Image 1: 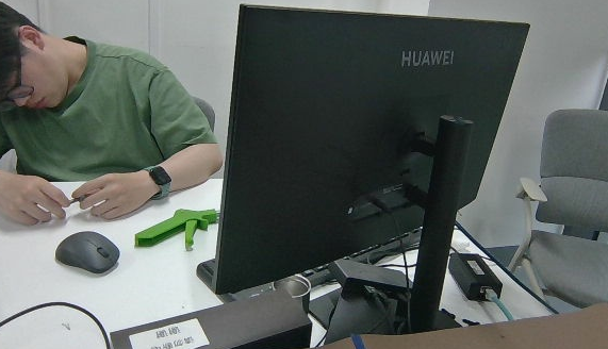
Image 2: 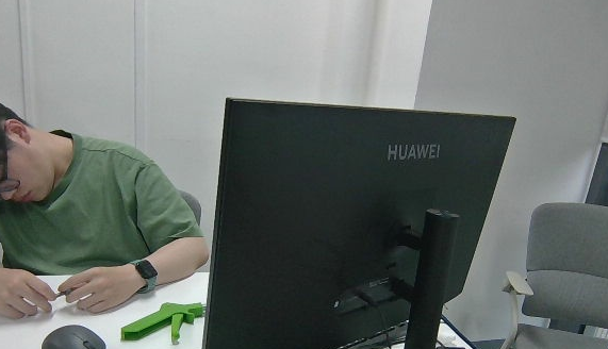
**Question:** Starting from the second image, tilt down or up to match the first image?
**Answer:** down

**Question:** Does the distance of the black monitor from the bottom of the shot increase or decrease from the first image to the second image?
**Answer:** decrease

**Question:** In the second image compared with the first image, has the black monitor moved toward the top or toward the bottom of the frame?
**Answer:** toward the bottom

